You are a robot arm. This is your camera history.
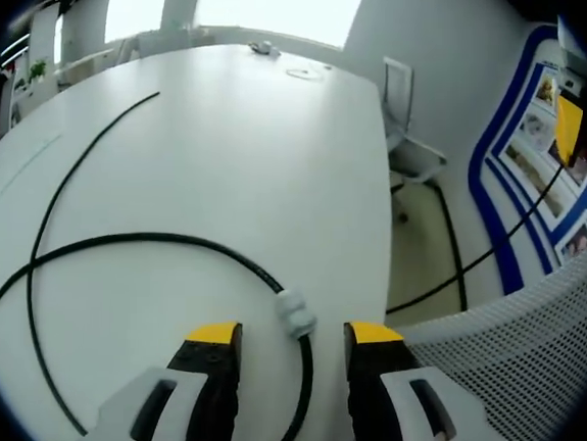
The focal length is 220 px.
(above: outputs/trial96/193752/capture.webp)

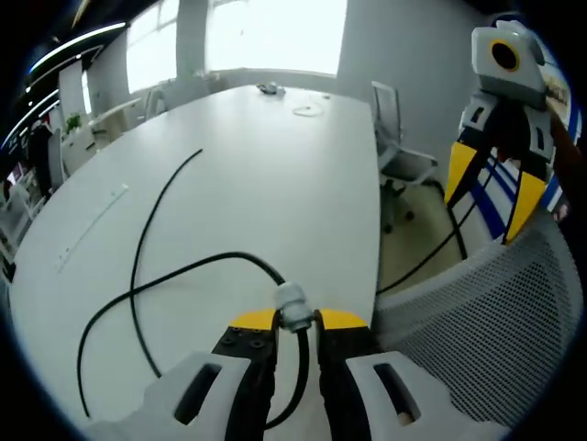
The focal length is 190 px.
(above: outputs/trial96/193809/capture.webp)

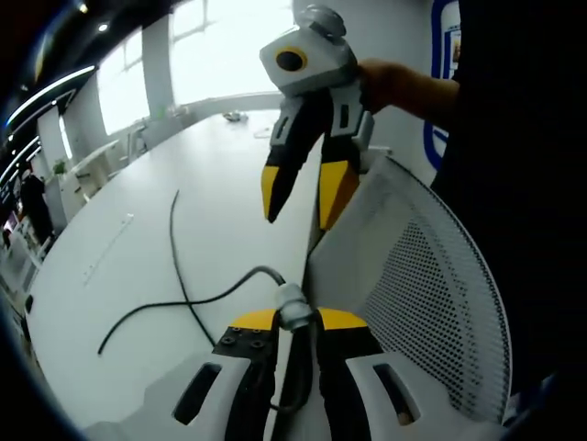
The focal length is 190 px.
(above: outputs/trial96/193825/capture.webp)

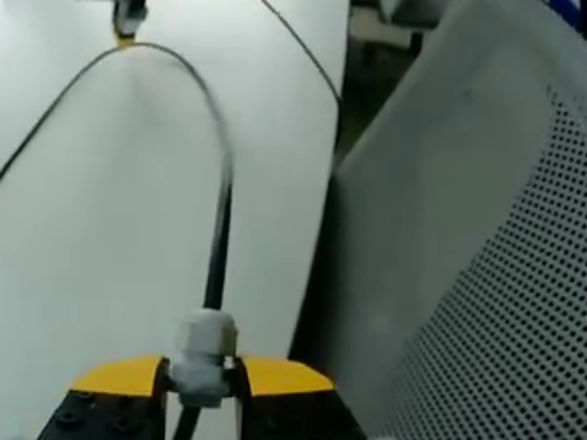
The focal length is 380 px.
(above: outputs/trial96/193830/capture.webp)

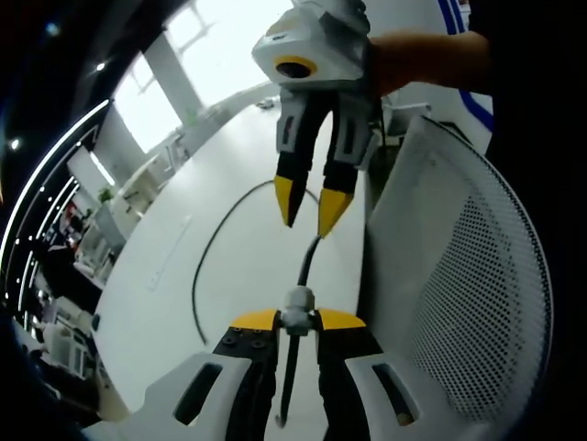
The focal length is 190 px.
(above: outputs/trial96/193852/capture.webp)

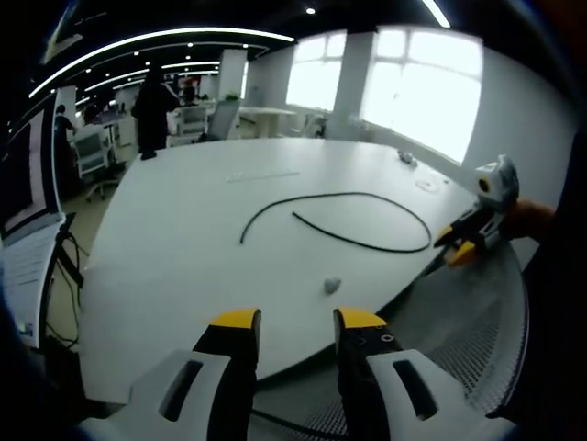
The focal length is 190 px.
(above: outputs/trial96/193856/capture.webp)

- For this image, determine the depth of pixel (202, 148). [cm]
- 93.2 cm
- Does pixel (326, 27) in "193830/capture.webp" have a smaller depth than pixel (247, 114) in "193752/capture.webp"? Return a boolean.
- false
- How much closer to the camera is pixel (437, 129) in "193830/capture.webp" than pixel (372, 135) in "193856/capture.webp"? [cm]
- 230.2 cm
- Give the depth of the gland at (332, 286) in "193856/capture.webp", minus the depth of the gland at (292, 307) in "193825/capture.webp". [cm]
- 22.1 cm
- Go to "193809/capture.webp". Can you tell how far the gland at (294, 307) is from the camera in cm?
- 11.7 cm
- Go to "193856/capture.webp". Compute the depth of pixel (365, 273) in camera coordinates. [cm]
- 38.5 cm
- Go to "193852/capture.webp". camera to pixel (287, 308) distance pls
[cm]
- 11.6 cm
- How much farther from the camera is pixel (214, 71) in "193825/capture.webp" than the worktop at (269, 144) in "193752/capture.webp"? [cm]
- 149.6 cm
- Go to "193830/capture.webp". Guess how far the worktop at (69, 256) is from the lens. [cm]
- 30.3 cm
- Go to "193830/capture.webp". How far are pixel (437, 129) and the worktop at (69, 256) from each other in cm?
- 32.3 cm
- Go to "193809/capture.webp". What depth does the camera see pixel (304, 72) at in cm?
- 171.0 cm
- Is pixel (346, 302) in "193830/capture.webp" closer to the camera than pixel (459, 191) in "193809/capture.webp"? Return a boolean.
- false
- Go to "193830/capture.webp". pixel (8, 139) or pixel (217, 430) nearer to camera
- pixel (217, 430)
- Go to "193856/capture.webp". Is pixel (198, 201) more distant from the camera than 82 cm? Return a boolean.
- false
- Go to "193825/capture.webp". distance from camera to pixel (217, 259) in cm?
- 37.0 cm
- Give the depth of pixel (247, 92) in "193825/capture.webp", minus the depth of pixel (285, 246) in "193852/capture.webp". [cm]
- 159.7 cm
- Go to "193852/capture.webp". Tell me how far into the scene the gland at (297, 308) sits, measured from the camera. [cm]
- 11.5 cm
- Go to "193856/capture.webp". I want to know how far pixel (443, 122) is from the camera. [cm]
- 165.5 cm
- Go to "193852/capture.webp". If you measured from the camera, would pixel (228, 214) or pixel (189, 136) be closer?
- pixel (228, 214)
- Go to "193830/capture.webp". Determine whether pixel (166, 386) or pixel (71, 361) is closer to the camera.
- pixel (166, 386)
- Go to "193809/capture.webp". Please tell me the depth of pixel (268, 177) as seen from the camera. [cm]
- 40.7 cm
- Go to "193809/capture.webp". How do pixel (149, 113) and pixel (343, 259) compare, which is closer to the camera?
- pixel (343, 259)
